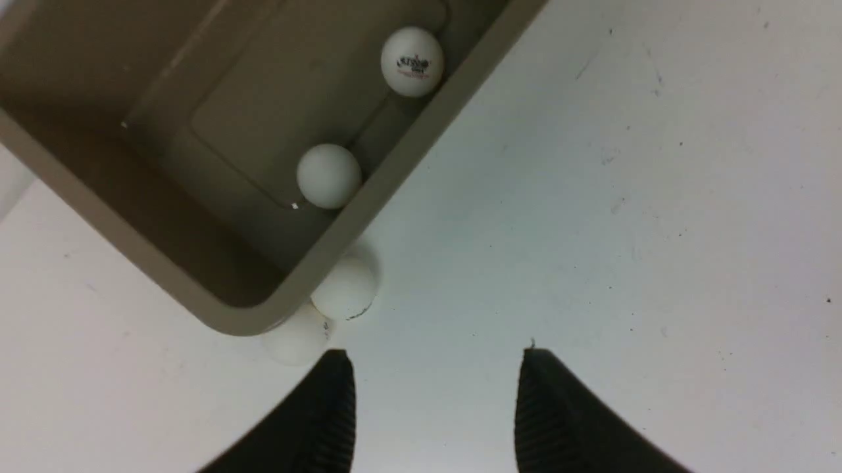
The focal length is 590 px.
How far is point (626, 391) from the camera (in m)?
0.358
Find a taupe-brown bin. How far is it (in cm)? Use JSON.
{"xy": [171, 97], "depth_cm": 41.1}
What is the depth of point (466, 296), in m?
0.375
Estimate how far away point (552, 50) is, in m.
0.394
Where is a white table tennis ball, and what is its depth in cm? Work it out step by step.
Location: (413, 54)
Opposite edges: (412, 27), (412, 96)
Size in the image = 96 - 27 = 69 px
Physical size ≈ 4.2 cm
Depth = focal length × physical size / size in the image = 590 × 4.2 / 69 = 35.9 cm
